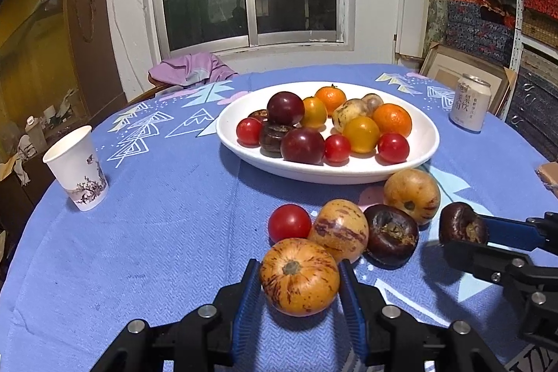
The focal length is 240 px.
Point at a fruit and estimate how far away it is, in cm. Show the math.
Location: (298, 271)
Edges: (263, 287), (336, 265)
Size in pixels = √((336 − 263)² + (287 − 265)²) = 76 px
Physical size ≈ 3.6 cm
Depth = focal length × physical size ÷ size in pixels = 240 × 3.6 ÷ 76 = 11.4 cm
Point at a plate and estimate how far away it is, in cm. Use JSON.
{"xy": [379, 170], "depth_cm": 17.1}
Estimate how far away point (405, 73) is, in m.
0.52
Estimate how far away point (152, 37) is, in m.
0.91
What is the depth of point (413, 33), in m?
1.12
